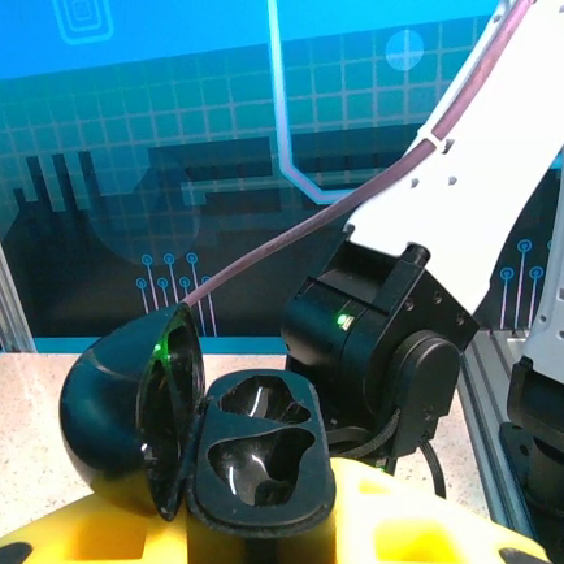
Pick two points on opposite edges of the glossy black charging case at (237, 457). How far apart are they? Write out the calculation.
Physical size ≈ 3.8 cm
Endpoints: (78, 361), (329, 513)
Size in pixels = √((329 − 78)² + (513 − 361)²) = 293 px
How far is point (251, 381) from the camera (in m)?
0.09
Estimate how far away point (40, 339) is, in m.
0.89
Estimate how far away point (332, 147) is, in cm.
65.3
